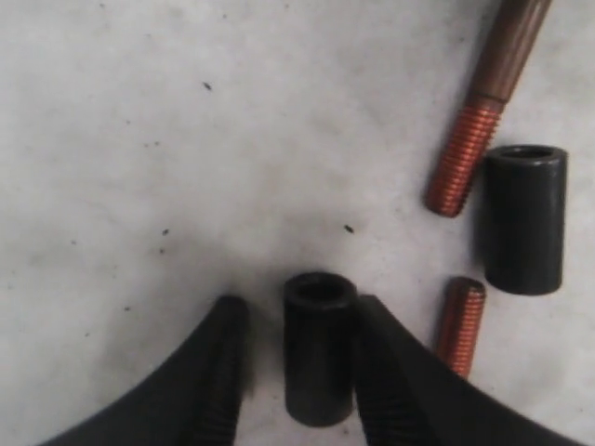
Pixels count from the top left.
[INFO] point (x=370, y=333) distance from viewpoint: 97 mm
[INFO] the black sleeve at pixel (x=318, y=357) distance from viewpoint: 106 mm
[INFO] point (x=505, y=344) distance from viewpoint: 131 mm
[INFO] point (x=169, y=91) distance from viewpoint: 98 mm
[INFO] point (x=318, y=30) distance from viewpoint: 98 mm
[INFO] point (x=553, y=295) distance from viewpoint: 128 mm
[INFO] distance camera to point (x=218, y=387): 84 mm
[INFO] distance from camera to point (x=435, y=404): 70 mm
